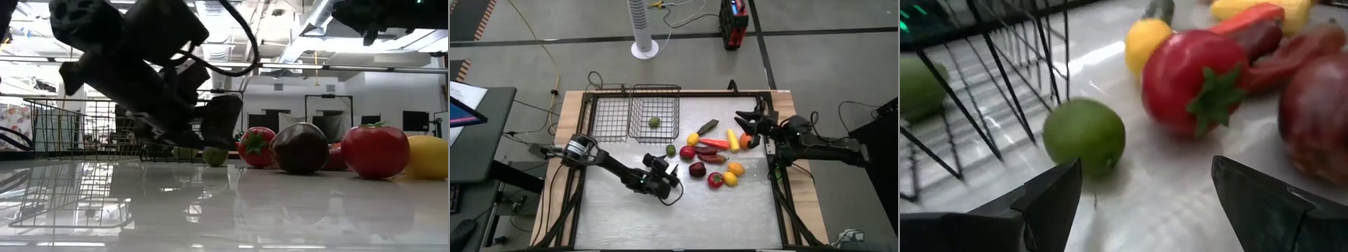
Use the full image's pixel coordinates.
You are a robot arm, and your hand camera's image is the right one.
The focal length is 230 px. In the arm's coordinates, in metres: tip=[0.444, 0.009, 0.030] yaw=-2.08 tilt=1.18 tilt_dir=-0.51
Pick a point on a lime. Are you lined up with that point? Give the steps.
Lime: at (1084, 135)
Spot straight below the gripper: (1143, 206)
Offset right in the image ≈ -0.033 m
Offset up in the image ≈ 0.020 m
Image right, in the arm's axes = (cos(yaw), sin(yaw)) = (cos(-2.08), sin(-2.08)) = (-0.487, -0.873)
Image up, in the arm's axes = (-sin(yaw), cos(yaw)) = (0.873, -0.487)
Move = offset right * image right + offset up * image up = -0.033 * (-0.487, -0.873) + 0.020 * (0.873, -0.487) = (0.034, 0.019) m
Target = tip + move = (0.444, 0.009) + (0.034, 0.019) = (0.478, 0.028) m
Distance to move = sqrt(0.034^2 + 0.019^2) = 0.039 m
Lined up (within 0.02 m)? 0.039 >= 0.02, so no
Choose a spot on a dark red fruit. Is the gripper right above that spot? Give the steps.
Dark red fruit: at (1317, 111)
Spot straight below the gripper: (1143, 206)
Offset right in the image ≈ 0.088 m
Offset up in the image ≈ 0.023 m
Image right, in the arm's axes = (cos(yaw), sin(yaw)) = (cos(-2.08), sin(-2.08)) = (-0.487, -0.873)
Image up, in the arm's axes = (-sin(yaw), cos(yaw)) = (0.873, -0.487)
Move = offset right * image right + offset up * image up = 0.088 * (-0.487, -0.873) + 0.023 * (0.873, -0.487) = (-0.023, -0.088) m
Target = tip + move = (0.444, 0.009) + (-0.023, -0.088) = (0.421, -0.079) m
Distance to move = sqrt((-0.023)^2 + (-0.088)^2) = 0.091 m
Lined up (within 0.02 m)? 0.091 >= 0.02, so no
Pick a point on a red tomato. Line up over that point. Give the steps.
Red tomato: at (1194, 80)
Spot straight below the gripper: (1143, 206)
Offset right in the image ≈ 0.030 m
Offset up in the image ≈ 0.047 m
Image right, in the arm's axes = (cos(yaw), sin(yaw)) = (cos(-2.08), sin(-2.08)) = (-0.487, -0.873)
Image up, in the arm's axes = (-sin(yaw), cos(yaw)) = (0.873, -0.487)
Move = offset right * image right + offset up * image up = 0.030 * (-0.487, -0.873) + 0.047 * (0.873, -0.487) = (0.026, -0.049) m
Target = tip + move = (0.444, 0.009) + (0.026, -0.049) = (0.470, -0.040) m
Distance to move = sqrt(0.026^2 + (-0.049)^2) = 0.055 m
Lined up to begin with (within 0.02 m)? 0.055 >= 0.02, so no
